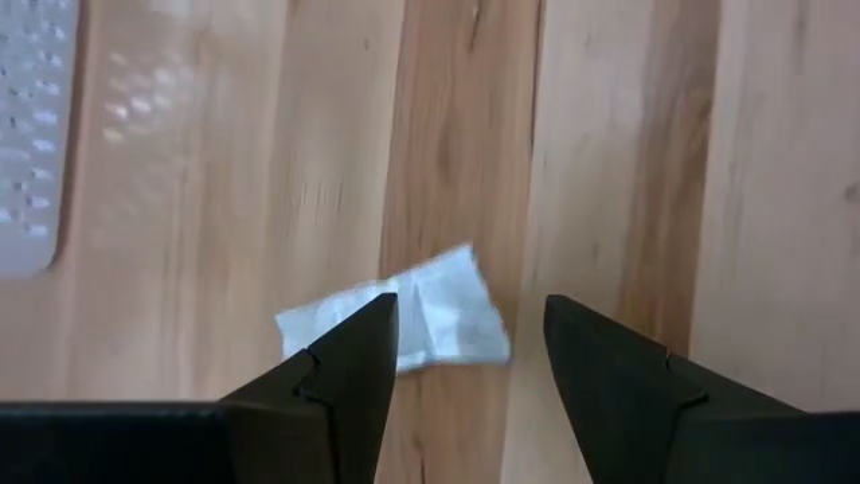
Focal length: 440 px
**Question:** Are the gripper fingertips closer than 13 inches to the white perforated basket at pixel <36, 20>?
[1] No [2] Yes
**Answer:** 2

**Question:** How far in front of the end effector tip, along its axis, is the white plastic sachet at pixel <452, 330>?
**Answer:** 0.013 metres

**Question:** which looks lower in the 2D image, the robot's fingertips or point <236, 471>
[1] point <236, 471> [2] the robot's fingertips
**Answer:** 1

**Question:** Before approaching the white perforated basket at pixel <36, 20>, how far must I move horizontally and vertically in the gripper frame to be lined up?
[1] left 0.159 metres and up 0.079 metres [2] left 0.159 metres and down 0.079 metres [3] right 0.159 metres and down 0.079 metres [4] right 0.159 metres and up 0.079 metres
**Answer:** 1

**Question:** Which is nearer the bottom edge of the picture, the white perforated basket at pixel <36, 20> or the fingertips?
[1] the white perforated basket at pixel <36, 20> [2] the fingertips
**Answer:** 2

